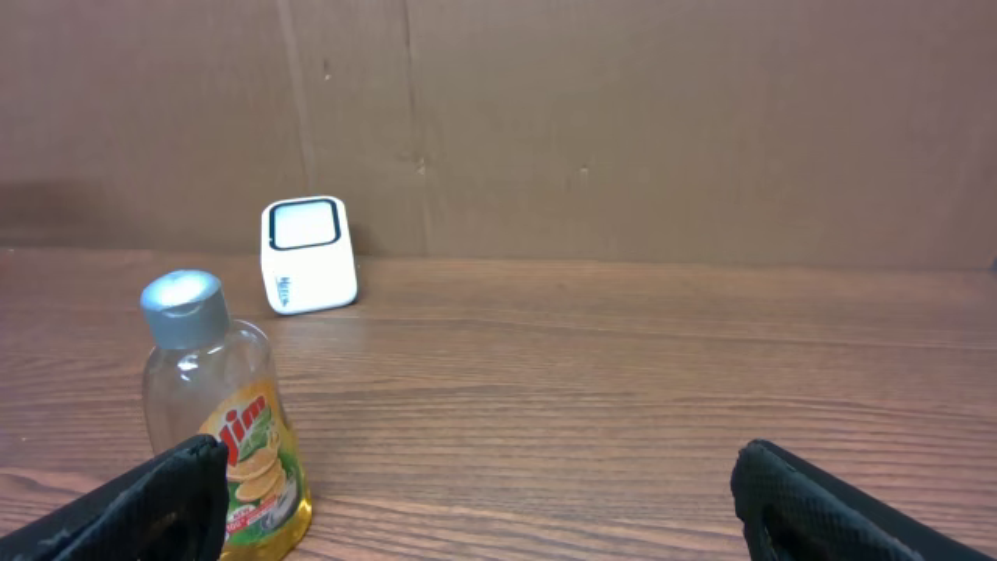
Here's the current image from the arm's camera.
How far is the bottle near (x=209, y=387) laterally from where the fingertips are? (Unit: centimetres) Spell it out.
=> left: thirteen centimetres
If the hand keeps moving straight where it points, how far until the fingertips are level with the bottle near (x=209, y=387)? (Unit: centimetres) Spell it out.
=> eleven centimetres
